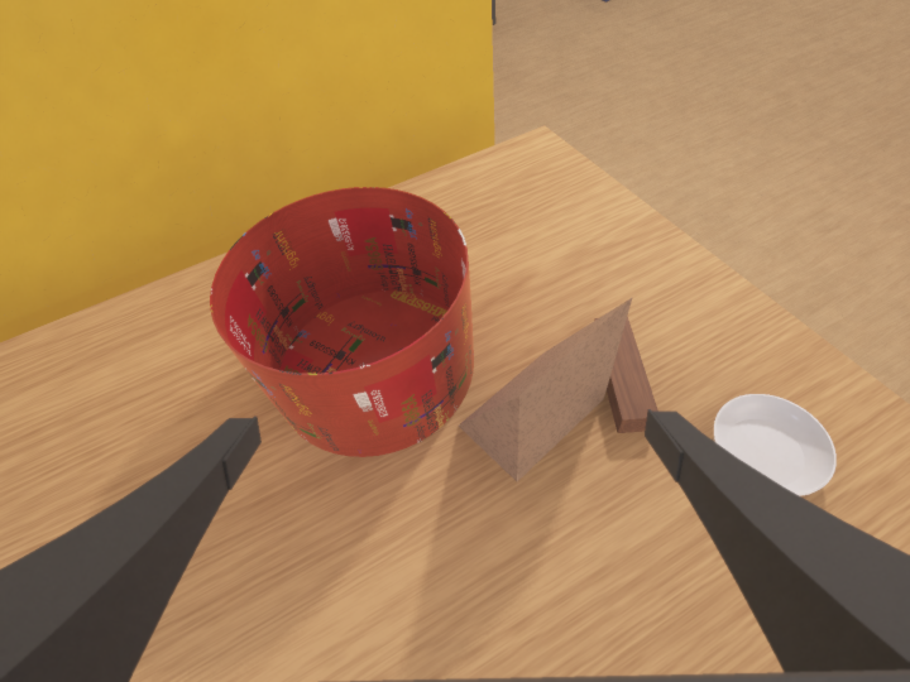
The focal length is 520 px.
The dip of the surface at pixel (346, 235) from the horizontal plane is 89 deg.
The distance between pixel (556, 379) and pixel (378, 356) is 20.4 centimetres.
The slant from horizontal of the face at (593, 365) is 90 deg.
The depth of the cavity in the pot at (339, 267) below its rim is 12.3 centimetres.
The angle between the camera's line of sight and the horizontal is 53 deg.
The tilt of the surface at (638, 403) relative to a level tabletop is 0 deg.
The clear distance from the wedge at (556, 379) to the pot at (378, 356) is 1.0 centimetres.
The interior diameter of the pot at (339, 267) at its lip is 18.3 centimetres.
